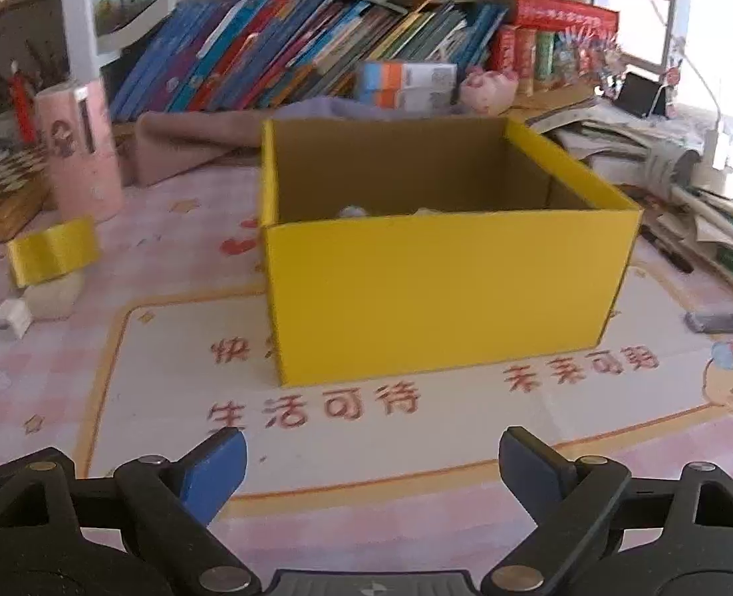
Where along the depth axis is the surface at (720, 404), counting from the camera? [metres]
0.297 m.
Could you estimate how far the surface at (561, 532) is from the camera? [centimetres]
6.4 cm.
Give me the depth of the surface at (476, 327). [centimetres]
31.0 cm.
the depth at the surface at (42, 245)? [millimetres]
357 mm.
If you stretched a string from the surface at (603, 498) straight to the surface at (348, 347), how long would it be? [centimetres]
23.3 cm.
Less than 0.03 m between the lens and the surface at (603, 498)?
No.
